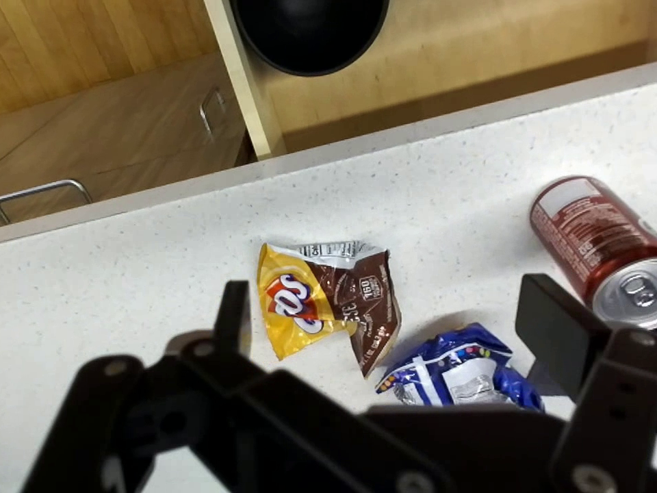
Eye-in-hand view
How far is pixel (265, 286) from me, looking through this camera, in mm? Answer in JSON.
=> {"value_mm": 387}
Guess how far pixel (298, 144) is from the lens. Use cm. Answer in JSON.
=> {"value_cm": 50.9}
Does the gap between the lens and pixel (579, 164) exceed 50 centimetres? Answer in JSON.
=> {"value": false}
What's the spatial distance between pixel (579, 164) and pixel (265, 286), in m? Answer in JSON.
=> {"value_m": 0.239}
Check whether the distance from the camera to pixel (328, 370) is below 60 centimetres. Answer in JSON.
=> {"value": true}
